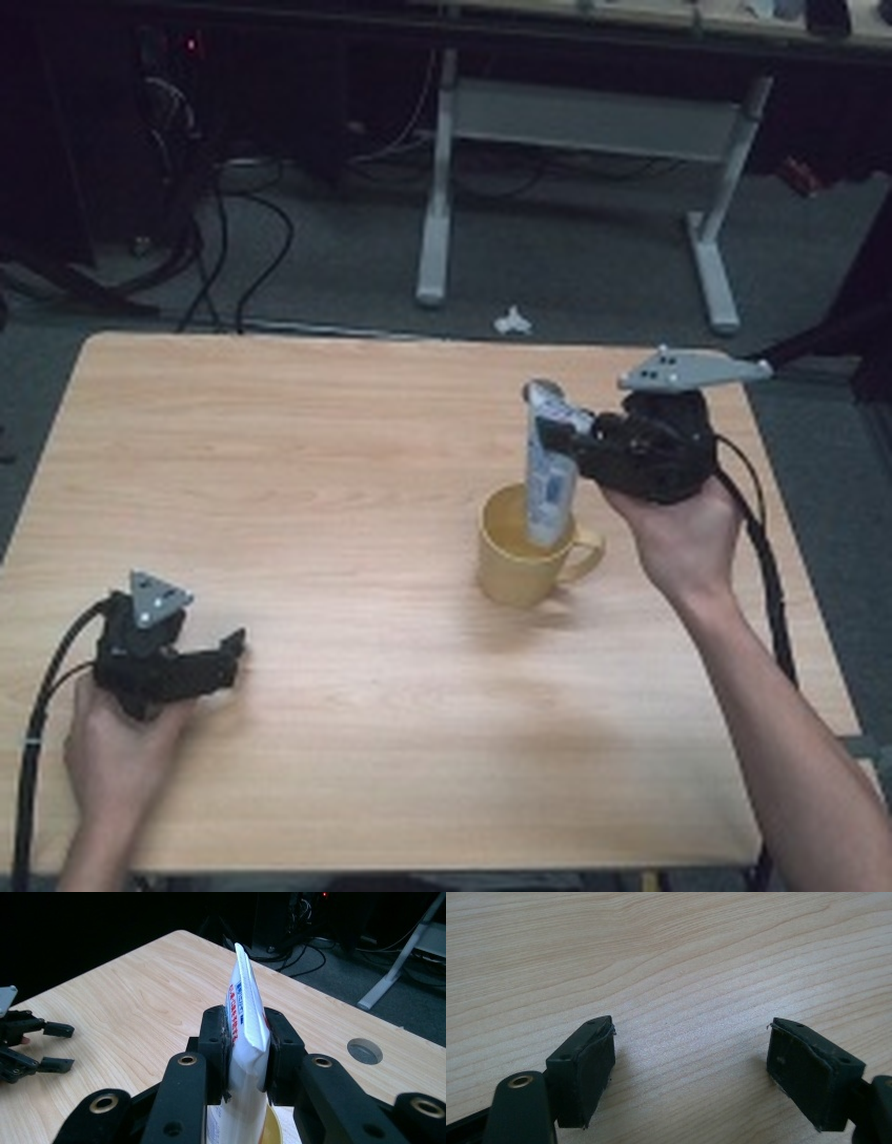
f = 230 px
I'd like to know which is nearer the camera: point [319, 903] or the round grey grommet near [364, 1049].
The round grey grommet near [364, 1049]
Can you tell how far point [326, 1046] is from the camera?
About 0.356 m
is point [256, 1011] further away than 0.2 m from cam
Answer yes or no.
No
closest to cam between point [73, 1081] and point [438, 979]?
Point [73, 1081]
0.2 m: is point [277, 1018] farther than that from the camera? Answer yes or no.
No
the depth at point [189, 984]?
About 0.481 m
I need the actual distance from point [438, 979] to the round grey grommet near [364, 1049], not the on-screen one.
About 1.643 m
